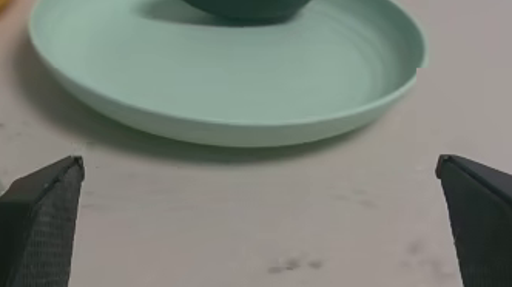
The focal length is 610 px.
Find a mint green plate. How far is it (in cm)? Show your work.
Position in the image: (176, 73)
Edges: (29, 30), (415, 76)
Apparent size = √((415 - 29)² + (76 - 30)²) = 389 px
Actual size ≈ 16.7 cm
Distance = focal length × actual size / apparent size = 610 × 16.7 / 389 = 26.2 cm
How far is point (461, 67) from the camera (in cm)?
30.6
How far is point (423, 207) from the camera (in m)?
0.221
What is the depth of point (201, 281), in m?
0.187
